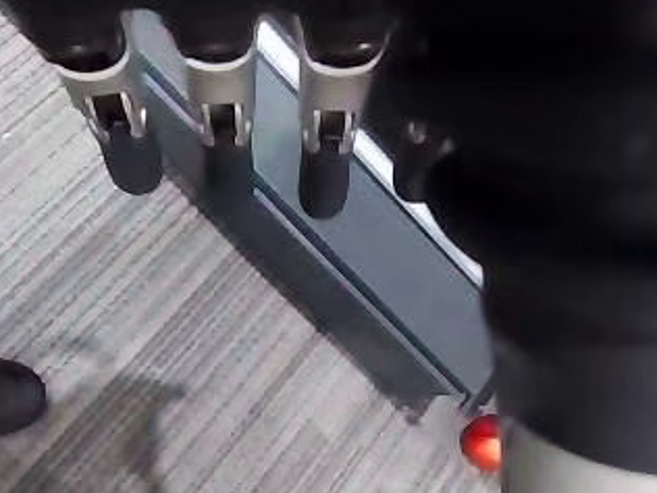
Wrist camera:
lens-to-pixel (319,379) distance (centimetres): 61.0
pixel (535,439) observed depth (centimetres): 9.8
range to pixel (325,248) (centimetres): 54.3
